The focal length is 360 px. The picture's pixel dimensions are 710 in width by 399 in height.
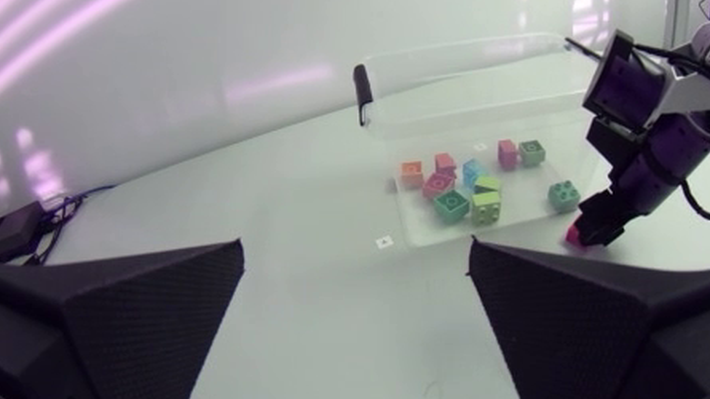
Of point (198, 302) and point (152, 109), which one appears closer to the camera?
point (198, 302)

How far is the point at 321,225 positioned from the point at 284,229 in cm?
5.1

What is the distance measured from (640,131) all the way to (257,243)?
450 mm

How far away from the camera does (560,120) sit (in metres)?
0.305

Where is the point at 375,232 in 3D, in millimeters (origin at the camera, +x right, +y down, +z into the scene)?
(25, 41, 446)

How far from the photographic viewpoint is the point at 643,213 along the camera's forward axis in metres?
0.257

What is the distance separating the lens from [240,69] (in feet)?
2.043

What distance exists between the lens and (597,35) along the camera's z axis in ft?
2.711

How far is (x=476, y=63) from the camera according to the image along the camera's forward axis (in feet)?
1.395

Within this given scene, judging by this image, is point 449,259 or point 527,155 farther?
point 449,259

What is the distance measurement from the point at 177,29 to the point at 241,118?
8.63 inches

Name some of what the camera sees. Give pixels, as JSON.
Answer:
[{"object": "clear plastic container", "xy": [481, 77]}]

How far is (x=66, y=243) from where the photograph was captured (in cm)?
53.1

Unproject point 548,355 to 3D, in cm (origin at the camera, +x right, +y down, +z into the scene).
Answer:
(4.1, 3.5, 6.6)

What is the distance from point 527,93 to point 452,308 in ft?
1.012

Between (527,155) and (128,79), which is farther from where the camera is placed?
(128,79)

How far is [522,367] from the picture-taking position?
75mm

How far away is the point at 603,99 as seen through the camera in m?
0.231
